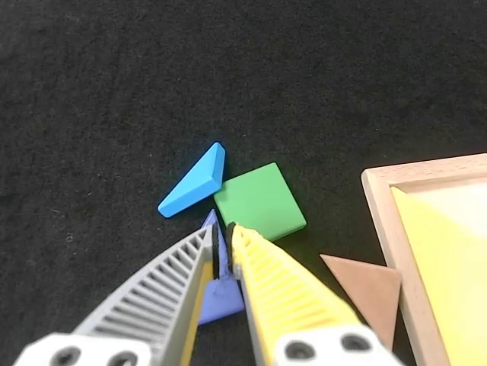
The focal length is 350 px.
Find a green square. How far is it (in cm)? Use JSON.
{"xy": [259, 200], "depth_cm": 16.8}
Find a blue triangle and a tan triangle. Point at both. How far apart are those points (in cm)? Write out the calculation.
Blue triangle: at (194, 183), depth: about 16.5 cm
Tan triangle: at (365, 286), depth: about 15.6 cm
Gap across the image: about 9.1 cm
Depth gap = 16.5 - 15.6 = 0.9 cm
Straight-line distance = sqrt(gap across the image^2 + depth gap^2) = sqrt(9.1^2 + 0.9^2) = 9.1 cm
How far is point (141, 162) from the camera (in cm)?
18.8
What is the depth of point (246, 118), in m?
0.198
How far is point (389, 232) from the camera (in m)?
0.166
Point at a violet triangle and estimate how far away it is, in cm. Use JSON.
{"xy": [221, 297], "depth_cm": 14.9}
